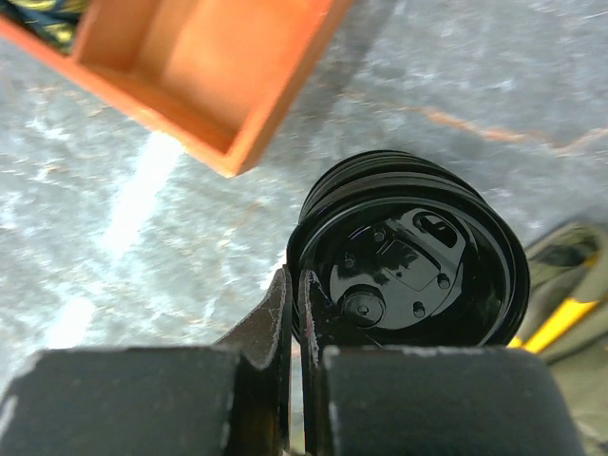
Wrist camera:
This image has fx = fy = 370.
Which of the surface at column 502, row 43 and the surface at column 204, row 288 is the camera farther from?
The surface at column 204, row 288.

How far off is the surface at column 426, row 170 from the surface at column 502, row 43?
3.7 inches.

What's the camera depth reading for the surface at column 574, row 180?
7.9 inches.

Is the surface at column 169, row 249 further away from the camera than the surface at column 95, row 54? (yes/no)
Yes.

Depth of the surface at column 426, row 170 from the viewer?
6.0 inches.

